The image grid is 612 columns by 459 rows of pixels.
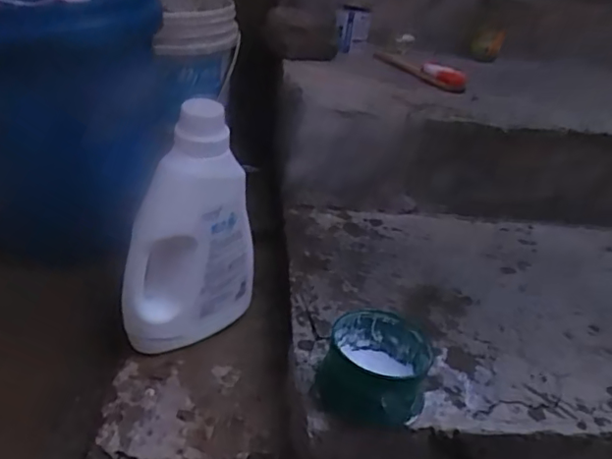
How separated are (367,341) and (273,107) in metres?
0.536

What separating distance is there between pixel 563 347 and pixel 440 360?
16.5 cm

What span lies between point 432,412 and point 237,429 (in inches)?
8.12

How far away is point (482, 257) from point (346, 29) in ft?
1.955

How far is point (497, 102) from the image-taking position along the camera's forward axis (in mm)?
1029

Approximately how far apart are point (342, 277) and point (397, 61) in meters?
0.556

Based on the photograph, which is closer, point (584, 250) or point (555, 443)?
point (555, 443)

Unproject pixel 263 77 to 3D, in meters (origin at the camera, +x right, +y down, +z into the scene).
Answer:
(-0.077, -0.279, 1.079)

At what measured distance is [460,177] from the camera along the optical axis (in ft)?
3.164

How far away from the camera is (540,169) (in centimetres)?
94.4

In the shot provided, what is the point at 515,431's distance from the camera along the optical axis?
1.936 ft

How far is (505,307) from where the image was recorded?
75.6 cm

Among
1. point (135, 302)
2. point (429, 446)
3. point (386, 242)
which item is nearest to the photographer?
point (429, 446)

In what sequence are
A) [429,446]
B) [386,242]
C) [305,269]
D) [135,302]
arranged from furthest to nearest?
[386,242] > [305,269] > [135,302] > [429,446]

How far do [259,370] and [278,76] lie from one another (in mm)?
542

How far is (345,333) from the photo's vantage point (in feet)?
2.019

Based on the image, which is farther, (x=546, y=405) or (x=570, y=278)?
(x=570, y=278)

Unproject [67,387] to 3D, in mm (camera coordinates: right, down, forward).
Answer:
(-269, 178, 664)

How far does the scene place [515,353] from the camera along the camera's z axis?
0.688 metres

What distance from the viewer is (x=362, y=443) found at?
1.868 ft

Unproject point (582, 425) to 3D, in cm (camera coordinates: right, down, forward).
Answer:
(28.1, 19.9, 60.1)

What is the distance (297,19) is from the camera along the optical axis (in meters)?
1.301

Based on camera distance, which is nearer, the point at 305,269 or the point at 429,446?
the point at 429,446
